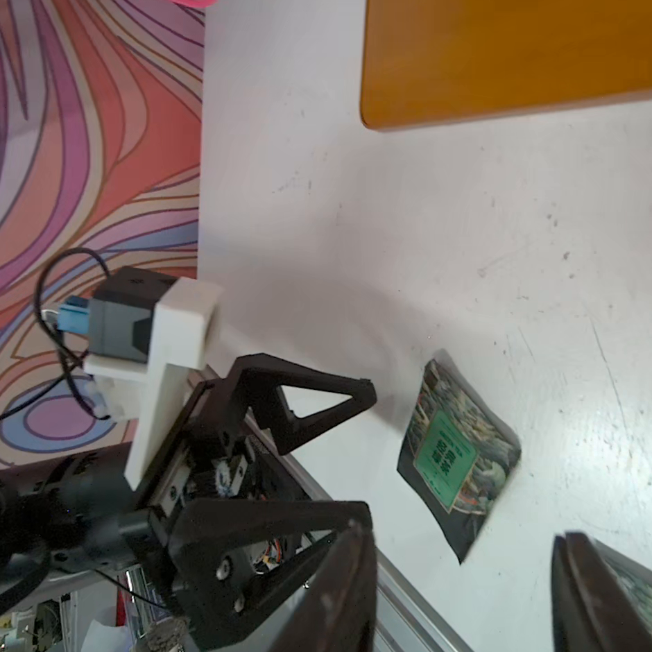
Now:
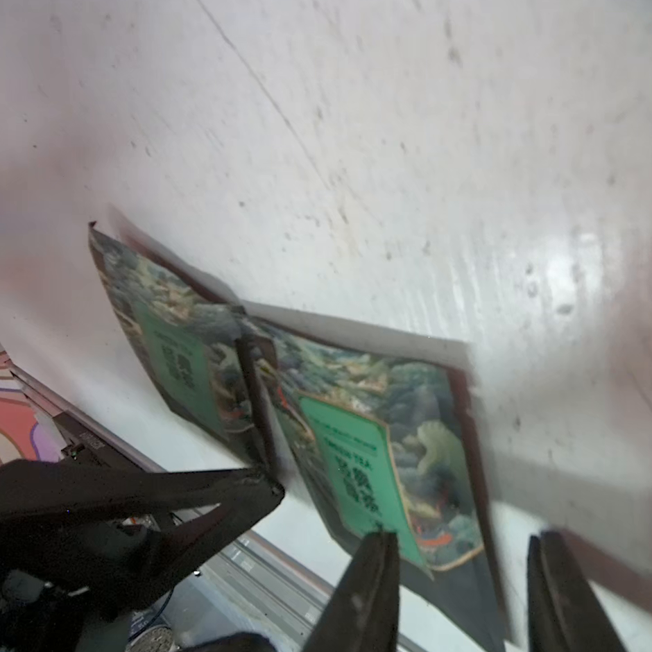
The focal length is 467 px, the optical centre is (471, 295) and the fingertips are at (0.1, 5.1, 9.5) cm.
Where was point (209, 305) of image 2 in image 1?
[503, 441]
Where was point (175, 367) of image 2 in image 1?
[440, 455]
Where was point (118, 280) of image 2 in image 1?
[440, 397]
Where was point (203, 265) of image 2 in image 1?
[502, 416]
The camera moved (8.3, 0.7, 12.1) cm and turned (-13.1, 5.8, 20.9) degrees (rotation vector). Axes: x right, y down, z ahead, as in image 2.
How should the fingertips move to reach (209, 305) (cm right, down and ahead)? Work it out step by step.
Match in image 1: (503, 441)
Lens distortion: small
Without the rotation = (503, 441) rotated by (13.1, -5.8, -20.9) degrees = (485, 320)
Disparity in x = 485 − 209 = 276 px
Pixels from centre = 485 − 471 = 14 px
Depth = (focal length × move right − pixels from centre × move ahead) / disparity = (467 × 8.3 − 14 × 12.1) / 276 = (3876.1 − 169.4) / 276 = 3706.7 / 276 = 13.4 cm
Right of the camera = (x − centre x) × depth / focal length = (209 − 471) × 13.4 / 467 = -7.5 cm
Down from the camera = (y − centre y) × depth / focal length = (305 − 295) × 13.4 / 467 = 0.3 cm
From the fingertips = (right, down, depth) − fingertips = (-7.5, 0.3, 13.4) − (0.1, 5.1, 9.5) = (-7.6, -4.8, 3.9) cm
Between the fingers? no
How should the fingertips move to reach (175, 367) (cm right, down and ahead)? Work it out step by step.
Match in image 1: (440, 455)
Lens distortion: small
Without the rotation = (440, 455) rotated by (13.1, -5.8, -20.9) degrees = (434, 354)
Disparity in x = 434 − 175 = 259 px
Pixels from centre = 434 − 471 = -37 px
Depth = (focal length × move right − pixels from centre × move ahead) / disparity = (467 × 8.3 − (-37) × 12.1) / 259 = (3876.1 − (-447.7)) / 259 = 4323.8 / 259 = 16.7 cm
Right of the camera ≈ -10.6 cm
Down from the camera ≈ 2.4 cm
From the fingertips = (right, down, depth) − fingertips = (-10.6, 2.4, 16.7) − (0.1, 5.1, 9.5) = (-10.7, -2.7, 7.2) cm
Between the fingers? no
